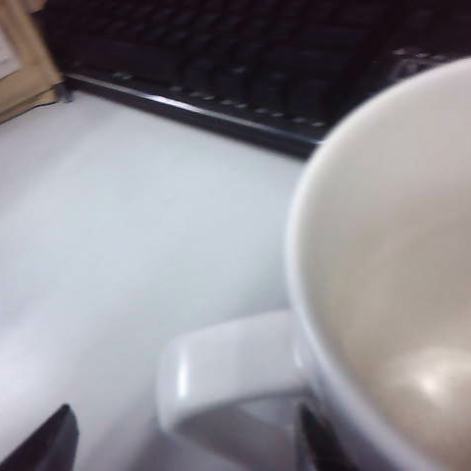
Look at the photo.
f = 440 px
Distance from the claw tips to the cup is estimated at 10.0cm.
